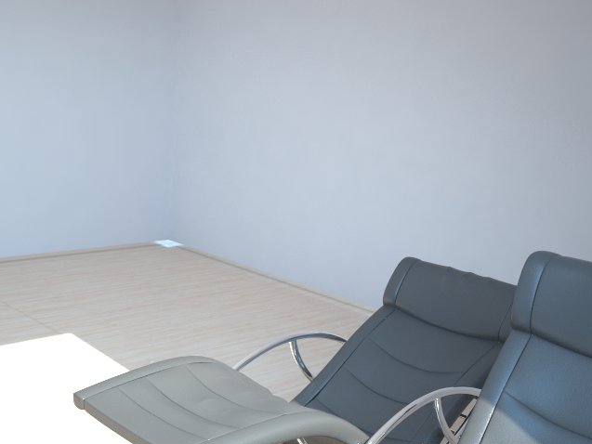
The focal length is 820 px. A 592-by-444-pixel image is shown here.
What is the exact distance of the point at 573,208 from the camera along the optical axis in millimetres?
5296

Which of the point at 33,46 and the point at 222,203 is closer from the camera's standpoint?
the point at 33,46

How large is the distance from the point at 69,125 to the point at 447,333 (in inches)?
180

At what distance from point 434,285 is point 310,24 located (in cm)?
346

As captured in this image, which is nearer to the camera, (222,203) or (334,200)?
(334,200)

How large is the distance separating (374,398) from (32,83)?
463cm

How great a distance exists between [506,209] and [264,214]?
2.37 meters

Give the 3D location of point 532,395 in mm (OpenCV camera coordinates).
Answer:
(782, 575, 2760)

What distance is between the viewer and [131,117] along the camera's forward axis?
7.68 metres

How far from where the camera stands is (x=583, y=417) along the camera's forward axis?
2.66 m

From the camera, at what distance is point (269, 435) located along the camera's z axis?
100 inches

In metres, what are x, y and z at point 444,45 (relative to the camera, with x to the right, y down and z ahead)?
(1.05, -1.25, 5.87)

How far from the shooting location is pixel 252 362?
515 cm

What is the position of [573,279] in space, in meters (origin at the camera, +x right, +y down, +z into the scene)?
(0.93, 0.19, 2.81)

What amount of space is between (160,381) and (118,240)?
5.10m

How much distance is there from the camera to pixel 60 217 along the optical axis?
24.1ft

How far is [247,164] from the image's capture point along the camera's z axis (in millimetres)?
7375

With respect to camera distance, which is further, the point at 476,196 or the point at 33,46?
the point at 33,46

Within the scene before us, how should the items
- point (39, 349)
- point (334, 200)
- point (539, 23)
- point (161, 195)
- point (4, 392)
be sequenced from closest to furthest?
point (4, 392)
point (39, 349)
point (539, 23)
point (334, 200)
point (161, 195)

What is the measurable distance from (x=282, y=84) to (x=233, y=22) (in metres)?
0.84

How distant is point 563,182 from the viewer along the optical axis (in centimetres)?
533

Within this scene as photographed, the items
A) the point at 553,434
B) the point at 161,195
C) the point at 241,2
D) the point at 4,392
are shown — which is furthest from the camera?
the point at 161,195

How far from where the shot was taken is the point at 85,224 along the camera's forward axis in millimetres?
7536
